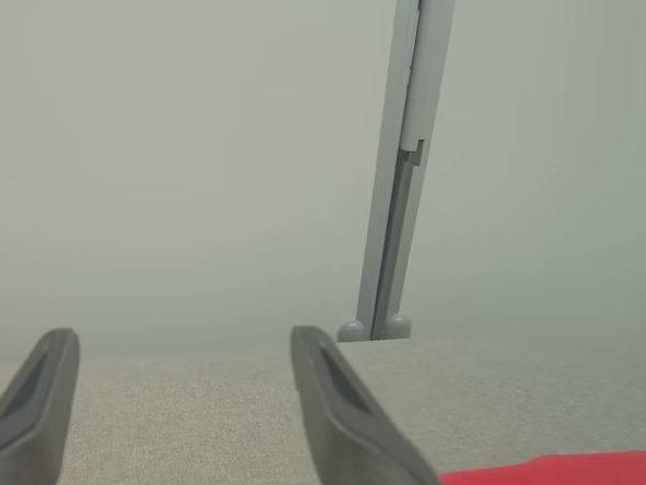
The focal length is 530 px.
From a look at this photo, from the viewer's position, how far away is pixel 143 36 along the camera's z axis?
0.618m

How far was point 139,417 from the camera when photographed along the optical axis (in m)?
0.362

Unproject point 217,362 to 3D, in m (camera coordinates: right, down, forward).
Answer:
(-0.090, 0.105, 0.453)

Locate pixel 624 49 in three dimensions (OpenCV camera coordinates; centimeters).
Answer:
(39.7, -25.6, 84.5)

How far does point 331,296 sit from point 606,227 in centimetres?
44.2

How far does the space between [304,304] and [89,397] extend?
0.445m

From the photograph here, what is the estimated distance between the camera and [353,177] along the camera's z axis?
76.9cm

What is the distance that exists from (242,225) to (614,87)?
1.807 feet

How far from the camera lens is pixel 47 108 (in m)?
0.596

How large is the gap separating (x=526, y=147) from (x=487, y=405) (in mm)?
513

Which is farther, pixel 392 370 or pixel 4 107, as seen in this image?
pixel 4 107

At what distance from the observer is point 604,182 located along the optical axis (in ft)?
2.974

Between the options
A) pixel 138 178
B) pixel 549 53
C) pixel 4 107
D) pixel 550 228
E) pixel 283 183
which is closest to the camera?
pixel 4 107

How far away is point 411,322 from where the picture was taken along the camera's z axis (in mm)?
877

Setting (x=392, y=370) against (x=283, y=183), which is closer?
(x=392, y=370)

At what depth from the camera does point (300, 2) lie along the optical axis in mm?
677

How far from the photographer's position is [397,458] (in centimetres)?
8.0

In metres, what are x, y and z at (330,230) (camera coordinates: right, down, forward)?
(0.009, -0.015, 0.779)

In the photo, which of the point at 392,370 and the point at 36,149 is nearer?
the point at 392,370

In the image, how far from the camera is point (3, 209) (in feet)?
1.981

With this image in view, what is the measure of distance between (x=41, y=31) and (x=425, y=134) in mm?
507

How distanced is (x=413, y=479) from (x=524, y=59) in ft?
2.665

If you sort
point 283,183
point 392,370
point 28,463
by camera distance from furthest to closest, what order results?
1. point 283,183
2. point 392,370
3. point 28,463
